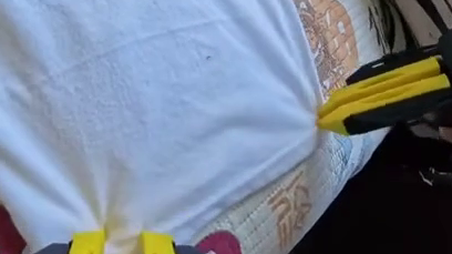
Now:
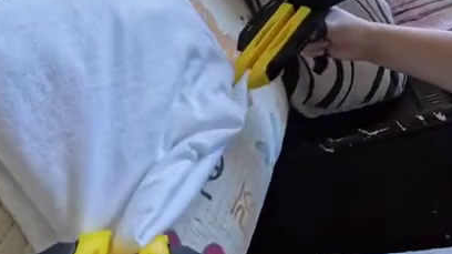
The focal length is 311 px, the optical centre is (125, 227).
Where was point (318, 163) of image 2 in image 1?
[411, 192]
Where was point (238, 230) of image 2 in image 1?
[274, 227]
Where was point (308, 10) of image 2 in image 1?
moved
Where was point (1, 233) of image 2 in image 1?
out of view
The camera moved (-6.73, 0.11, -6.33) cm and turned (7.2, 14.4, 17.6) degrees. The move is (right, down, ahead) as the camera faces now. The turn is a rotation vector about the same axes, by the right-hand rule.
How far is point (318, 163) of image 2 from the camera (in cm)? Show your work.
Same point in image 1: (411, 192)
Lens distortion: too large to triangulate
Depth by eye ≈ 63.0 cm
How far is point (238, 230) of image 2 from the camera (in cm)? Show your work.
Same point in image 1: (274, 227)
Lens distortion: too large to triangulate
Depth by eye ≈ 33.5 cm
